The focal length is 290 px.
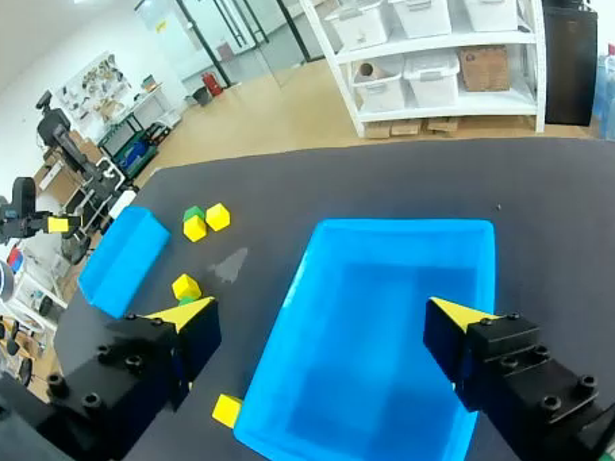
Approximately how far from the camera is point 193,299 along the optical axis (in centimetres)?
39.8

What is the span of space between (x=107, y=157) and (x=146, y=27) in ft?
8.095

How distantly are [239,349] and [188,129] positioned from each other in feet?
12.520

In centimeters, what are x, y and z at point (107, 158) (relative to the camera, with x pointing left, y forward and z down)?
(241.1, 272.2, -77.2)

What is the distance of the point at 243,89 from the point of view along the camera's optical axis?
11.398ft

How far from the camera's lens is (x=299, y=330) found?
26.0cm

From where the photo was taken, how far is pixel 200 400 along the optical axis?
0.299m

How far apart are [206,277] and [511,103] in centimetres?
156.5

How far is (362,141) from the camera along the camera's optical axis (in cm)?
168.5

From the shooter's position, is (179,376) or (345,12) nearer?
(179,376)

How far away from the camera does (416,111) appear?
139.6 cm

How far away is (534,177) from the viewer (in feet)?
0.896

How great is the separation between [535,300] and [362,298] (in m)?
0.181

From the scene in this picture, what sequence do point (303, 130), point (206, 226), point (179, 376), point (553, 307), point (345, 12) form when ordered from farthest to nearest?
point (303, 130), point (345, 12), point (206, 226), point (553, 307), point (179, 376)

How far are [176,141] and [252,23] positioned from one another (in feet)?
6.014

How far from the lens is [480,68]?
3.667 ft

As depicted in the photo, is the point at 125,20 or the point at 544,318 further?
the point at 125,20

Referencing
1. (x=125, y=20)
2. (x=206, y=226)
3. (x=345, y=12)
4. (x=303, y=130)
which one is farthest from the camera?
(x=125, y=20)

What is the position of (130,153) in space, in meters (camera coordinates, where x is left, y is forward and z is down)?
(2.407, 3.212, -0.960)

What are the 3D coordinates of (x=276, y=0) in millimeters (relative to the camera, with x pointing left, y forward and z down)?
(436, 2524, -2646)

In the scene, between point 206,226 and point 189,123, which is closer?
point 206,226

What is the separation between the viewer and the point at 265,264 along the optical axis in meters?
0.395

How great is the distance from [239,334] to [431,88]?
1.444m
